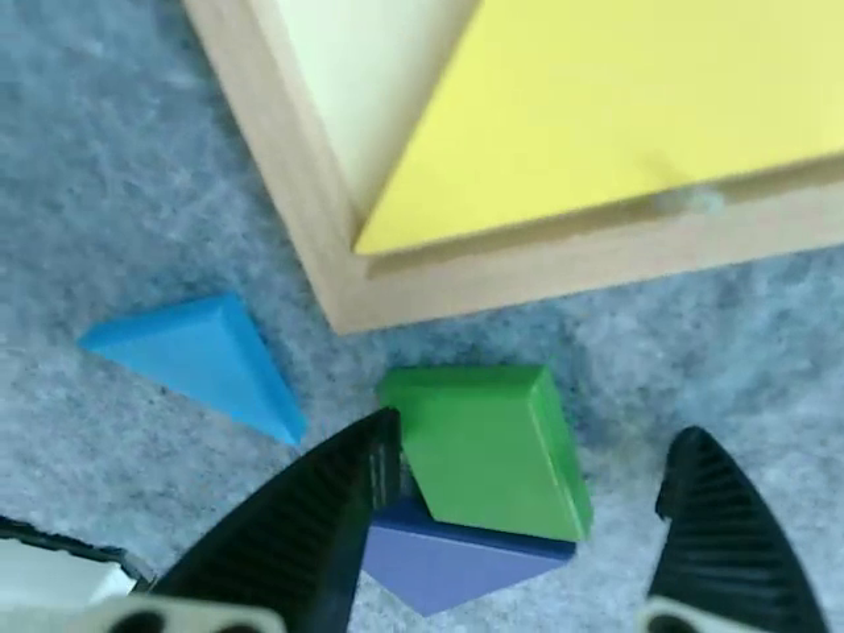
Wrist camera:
### From the camera's view, the space between the blue triangle @ (201, 348) and the yellow triangle @ (570, 104) lies on which side of the blue triangle @ (201, 348), left or right?
Right

### Moving leftward in the image from the green square @ (488, 442), is the gripper heading away from or toward the blue triangle @ (201, 348)?
Toward

